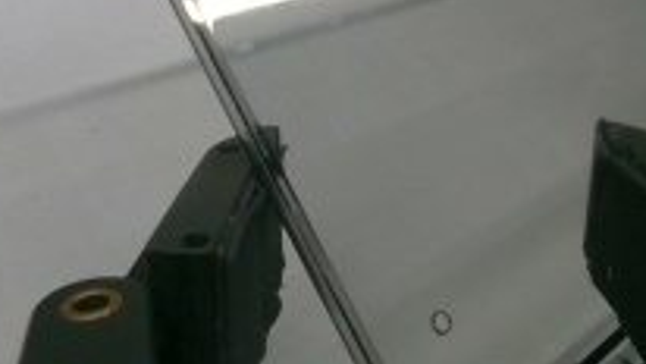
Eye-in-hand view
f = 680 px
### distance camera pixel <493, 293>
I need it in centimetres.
~14.6 cm

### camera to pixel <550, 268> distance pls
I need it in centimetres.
~15.5 cm

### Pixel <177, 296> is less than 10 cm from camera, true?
Yes

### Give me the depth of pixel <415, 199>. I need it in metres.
~0.155 m

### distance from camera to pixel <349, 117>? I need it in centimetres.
~15.7 cm

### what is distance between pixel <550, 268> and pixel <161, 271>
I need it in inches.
~4.3 in

